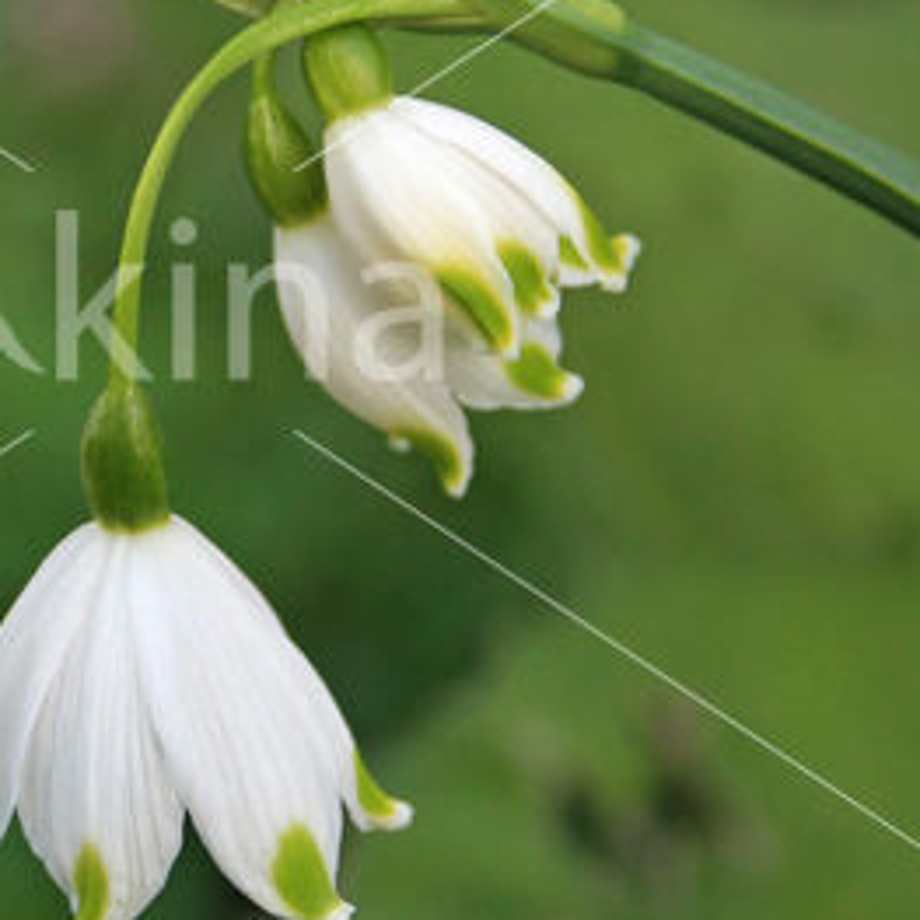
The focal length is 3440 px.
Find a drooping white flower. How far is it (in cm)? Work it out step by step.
Position in the image: (421, 253)
Edges: (306, 43), (519, 407)
Size in pixels = √((519 - 306)² + (407 - 43)²) = 422 px
True size ≈ 1.7 cm
Distance from the camera = focal length × true size / size in pixels = 3440 × 1.7 / 422 = 13.9 cm
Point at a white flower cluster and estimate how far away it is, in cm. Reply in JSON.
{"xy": [131, 596], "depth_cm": 13.5}
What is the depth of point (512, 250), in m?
0.14
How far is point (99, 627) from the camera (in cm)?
13.5
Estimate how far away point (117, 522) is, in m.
0.14
